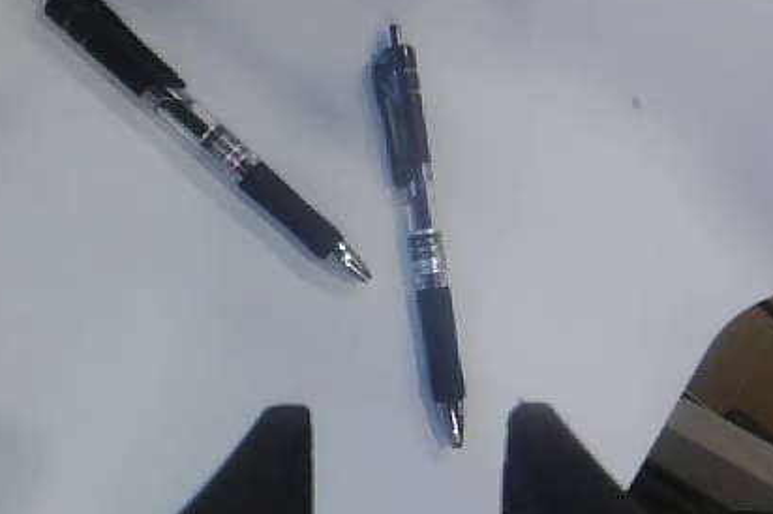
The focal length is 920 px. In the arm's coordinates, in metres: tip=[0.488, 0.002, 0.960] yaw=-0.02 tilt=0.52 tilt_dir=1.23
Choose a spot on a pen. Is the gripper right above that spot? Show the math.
Pen: at (394, 72)
Where the gripper would land: (297, 391)
Error right in the image ≈ 0.031 m
Error up in the image ≈ 0.110 m
Image right, in the arm's axes = (cos(yaw), sin(yaw)) = (cos(-0.02), sin(-0.02)) = (1.000, -0.020)
Image up, in the arm's axes = (-sin(yaw), cos(yaw)) = (0.020, 1.000)
Move = error right · image right + error up · image up = 0.031 · (1.000, -0.020) + 0.110 · (0.020, 1.000) = (0.033, 0.109) m
New position = tip + move = (0.488, 0.002) + (0.033, 0.109) = (0.521, 0.111) m
Length of the move = √(0.033² + 0.109²) = 0.114 m
Lined up (within 0.02 m)? 0.114 ≥ 0.02, so no
